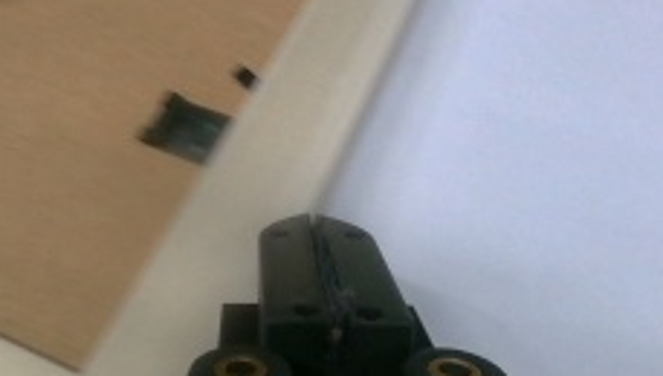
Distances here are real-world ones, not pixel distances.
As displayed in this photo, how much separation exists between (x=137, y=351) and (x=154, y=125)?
6.2cm

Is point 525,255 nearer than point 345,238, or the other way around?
point 345,238

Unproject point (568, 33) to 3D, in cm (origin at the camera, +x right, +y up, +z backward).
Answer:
(6.4, 4.2, -18.5)

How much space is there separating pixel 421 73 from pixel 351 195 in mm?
49

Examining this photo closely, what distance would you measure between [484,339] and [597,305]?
0.026 meters

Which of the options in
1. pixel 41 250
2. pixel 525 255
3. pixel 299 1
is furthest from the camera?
pixel 299 1

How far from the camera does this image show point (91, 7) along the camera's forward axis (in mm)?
169

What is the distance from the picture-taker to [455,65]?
174 mm

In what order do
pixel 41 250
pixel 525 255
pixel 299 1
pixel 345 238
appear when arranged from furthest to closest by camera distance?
pixel 299 1 → pixel 525 255 → pixel 41 250 → pixel 345 238

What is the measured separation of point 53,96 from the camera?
153 millimetres

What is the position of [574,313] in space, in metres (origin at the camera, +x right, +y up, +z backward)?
(0.050, -0.026, -0.136)

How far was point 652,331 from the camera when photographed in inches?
5.34

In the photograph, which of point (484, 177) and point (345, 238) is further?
point (484, 177)

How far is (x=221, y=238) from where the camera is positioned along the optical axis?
119 millimetres

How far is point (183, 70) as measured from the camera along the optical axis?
0.524 ft

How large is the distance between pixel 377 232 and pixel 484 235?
2.4 centimetres

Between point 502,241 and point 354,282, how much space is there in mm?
67

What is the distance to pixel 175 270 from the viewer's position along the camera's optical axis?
11.5 cm

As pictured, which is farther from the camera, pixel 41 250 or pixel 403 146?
pixel 403 146

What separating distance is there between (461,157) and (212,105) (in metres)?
0.061

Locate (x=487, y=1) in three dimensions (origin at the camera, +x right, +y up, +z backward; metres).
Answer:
(0.043, 0.052, -0.190)

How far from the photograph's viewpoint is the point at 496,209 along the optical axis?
0.488ft

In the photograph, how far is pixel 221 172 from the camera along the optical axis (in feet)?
0.438
